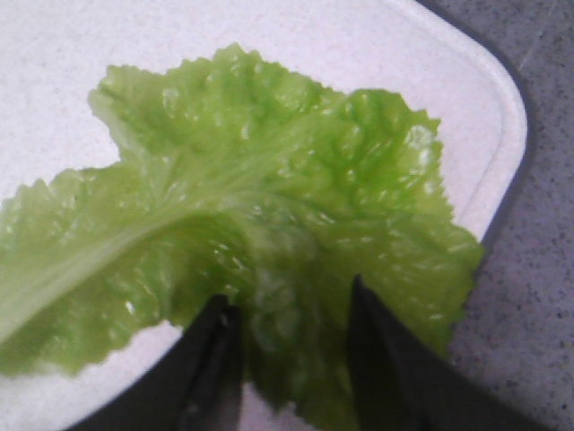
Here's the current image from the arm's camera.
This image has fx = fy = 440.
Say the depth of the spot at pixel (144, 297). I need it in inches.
Around 4.4 inches
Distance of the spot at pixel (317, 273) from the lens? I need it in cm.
Around 11.4 centimetres
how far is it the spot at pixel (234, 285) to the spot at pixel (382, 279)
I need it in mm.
Around 40 millimetres
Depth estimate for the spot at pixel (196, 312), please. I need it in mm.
Around 112 millimetres
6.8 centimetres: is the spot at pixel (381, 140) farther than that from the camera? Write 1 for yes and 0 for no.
1
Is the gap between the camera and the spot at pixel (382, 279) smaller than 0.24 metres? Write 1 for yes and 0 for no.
1
